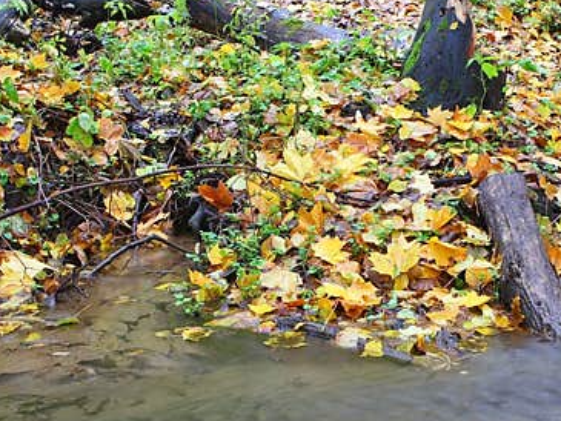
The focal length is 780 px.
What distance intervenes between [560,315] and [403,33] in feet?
12.3

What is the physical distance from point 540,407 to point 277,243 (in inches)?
64.9

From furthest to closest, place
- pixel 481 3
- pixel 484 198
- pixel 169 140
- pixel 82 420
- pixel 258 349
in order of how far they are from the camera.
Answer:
1. pixel 481 3
2. pixel 169 140
3. pixel 484 198
4. pixel 258 349
5. pixel 82 420

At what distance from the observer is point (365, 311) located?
134 inches

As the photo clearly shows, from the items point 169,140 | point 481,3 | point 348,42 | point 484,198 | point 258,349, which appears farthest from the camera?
point 481,3

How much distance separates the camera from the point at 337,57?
5.78m

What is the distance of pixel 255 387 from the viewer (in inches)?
107

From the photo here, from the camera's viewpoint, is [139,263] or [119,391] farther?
[139,263]

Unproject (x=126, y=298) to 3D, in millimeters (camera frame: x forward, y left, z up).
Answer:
(3676, 695, -403)

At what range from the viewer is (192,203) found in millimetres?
4501

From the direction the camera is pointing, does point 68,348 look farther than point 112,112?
No

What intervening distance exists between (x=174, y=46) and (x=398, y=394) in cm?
429

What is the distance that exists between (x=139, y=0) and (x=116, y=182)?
3299mm

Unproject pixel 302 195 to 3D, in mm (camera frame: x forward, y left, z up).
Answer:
(4088, -118, 77)

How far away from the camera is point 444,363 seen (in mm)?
2894

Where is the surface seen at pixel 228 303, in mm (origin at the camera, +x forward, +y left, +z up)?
(3561, 228, -416)

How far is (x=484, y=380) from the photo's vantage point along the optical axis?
272 centimetres

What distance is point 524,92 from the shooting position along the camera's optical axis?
5618 mm

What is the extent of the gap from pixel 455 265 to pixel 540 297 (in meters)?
0.46

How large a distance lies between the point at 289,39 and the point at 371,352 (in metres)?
3.75

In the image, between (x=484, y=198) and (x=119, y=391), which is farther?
(x=484, y=198)

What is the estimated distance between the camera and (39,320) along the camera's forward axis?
341cm

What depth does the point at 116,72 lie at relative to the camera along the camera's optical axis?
5.59 meters
